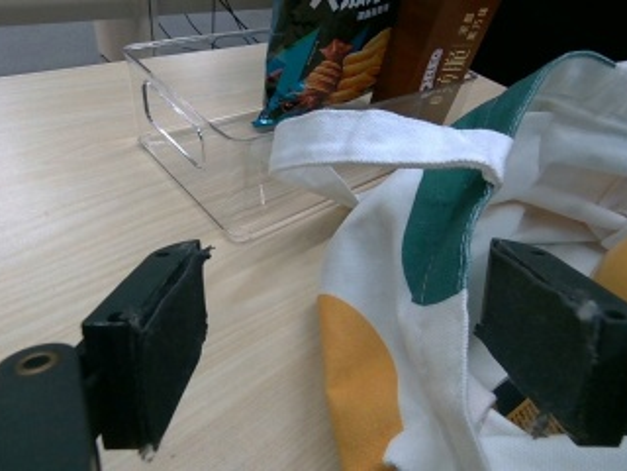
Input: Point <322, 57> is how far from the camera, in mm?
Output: 339
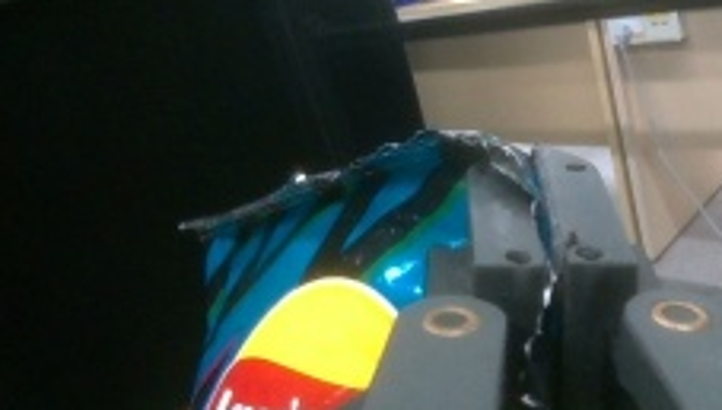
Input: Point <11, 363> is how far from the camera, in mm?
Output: 1252
